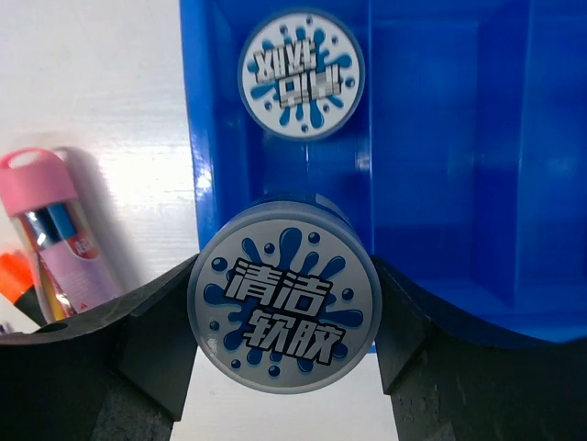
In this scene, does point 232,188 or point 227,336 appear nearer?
point 227,336

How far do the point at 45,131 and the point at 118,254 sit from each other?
0.335ft

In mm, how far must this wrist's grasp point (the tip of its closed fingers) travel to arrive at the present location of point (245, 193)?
90

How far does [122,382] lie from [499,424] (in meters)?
0.073

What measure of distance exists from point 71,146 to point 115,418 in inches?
9.49

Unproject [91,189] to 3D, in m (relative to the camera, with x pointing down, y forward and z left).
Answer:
(-0.021, 0.263, 0.155)

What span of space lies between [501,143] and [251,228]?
18.8cm

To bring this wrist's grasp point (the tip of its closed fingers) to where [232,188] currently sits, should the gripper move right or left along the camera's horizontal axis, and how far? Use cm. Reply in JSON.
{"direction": "left", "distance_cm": 3.2}

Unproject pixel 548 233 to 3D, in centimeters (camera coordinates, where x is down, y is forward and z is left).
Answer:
(1.1, 25.5, -17.7)

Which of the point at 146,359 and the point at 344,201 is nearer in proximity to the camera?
the point at 146,359

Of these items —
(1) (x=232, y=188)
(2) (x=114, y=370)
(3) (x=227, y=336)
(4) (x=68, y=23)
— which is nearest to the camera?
(2) (x=114, y=370)

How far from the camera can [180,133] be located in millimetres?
255

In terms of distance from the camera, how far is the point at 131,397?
82 millimetres

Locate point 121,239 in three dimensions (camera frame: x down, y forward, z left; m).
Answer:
(0.016, 0.269, 0.135)

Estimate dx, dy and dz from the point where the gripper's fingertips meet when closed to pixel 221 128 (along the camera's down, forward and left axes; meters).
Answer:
(-0.065, 0.034, 0.035)

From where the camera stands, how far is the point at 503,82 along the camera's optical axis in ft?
0.710

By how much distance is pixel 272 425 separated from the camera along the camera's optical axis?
0.293 metres

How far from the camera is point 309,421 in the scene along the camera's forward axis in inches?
11.49

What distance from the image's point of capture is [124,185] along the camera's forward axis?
262 millimetres

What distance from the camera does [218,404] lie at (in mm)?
291

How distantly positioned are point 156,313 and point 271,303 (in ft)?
0.108

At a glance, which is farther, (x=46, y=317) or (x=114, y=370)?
(x=46, y=317)

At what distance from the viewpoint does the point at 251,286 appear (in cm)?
10.9

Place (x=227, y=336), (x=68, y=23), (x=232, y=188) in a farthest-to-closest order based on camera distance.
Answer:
1. (x=68, y=23)
2. (x=232, y=188)
3. (x=227, y=336)

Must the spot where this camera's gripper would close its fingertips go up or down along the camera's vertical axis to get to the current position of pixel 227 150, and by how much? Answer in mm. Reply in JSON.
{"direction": "up", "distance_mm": 55}

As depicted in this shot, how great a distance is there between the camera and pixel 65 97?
0.828ft

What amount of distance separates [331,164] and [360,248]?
15.2 cm
